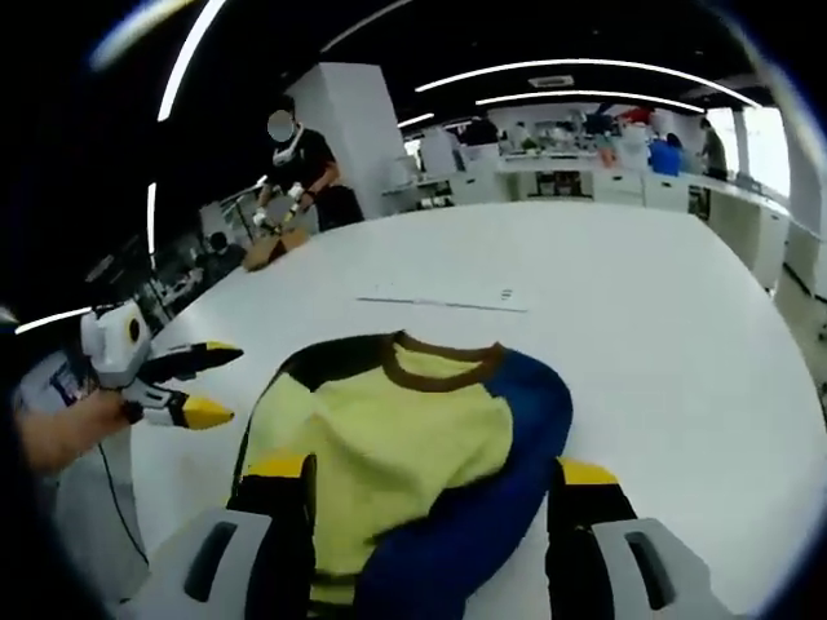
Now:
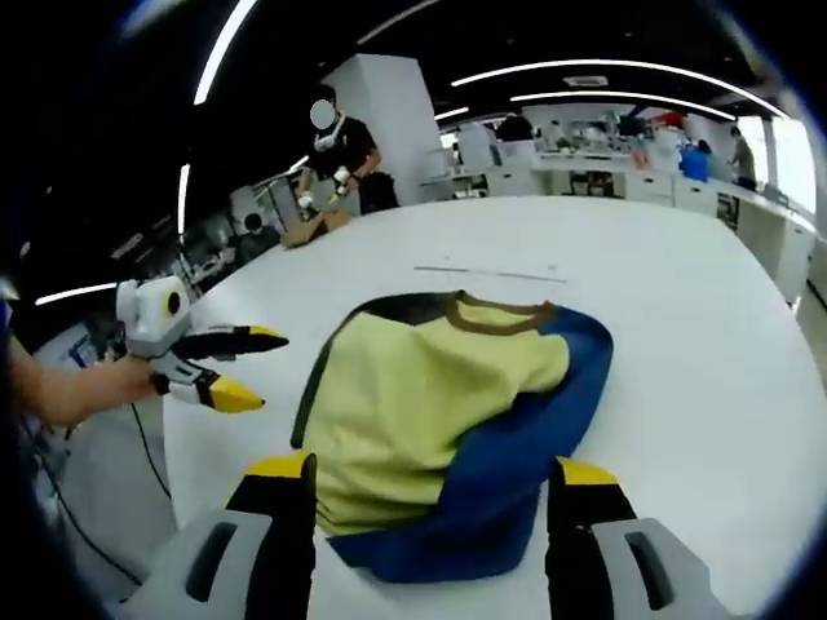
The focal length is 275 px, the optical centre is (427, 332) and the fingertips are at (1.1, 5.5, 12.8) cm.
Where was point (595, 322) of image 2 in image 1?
[548, 370]
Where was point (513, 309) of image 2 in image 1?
[458, 354]
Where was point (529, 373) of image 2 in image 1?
[467, 454]
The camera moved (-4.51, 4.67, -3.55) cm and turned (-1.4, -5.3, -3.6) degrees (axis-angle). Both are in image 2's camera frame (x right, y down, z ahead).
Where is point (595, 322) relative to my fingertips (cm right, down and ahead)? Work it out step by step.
Match in image 1: (548, 370)
Lens distortion: too large to triangulate
Estimated depth: about 22.6 cm
Right of the camera: about 15.9 cm
Down from the camera: about -0.9 cm
Offset = (right, down, depth) - fingertips = (15.9, -0.9, 22.6) - (1.1, 5.5, 12.8) = (14.8, -6.4, 9.8) cm
Between the fingers? no
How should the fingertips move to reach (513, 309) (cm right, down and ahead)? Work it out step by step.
Match in image 1: (458, 354)
Lens distortion: small
Corrected for the turn = (458, 354) rotated by (1.4, 5.3, 3.6) degrees = (483, 350)
Shift in y = 350 - 309 = 41 px
Pixels from centre = 350 - 332 = 18 px
Depth = (focal length * move down - pixels from centre * move ahead) / shift = (275 * 4.67 - 18 * (-3.55)) / 41 = (1284.25 - (-63.9)) / 41 = 1348.15 / 41 = 32.9 cm
Right of the camera: about 10.8 cm
Down from the camera: about -2.8 cm
Offset = (right, down, depth) - fingertips = (10.8, -2.8, 32.9) - (1.1, 5.5, 12.8) = (9.7, -8.3, 20.1) cm
Between the fingers? no
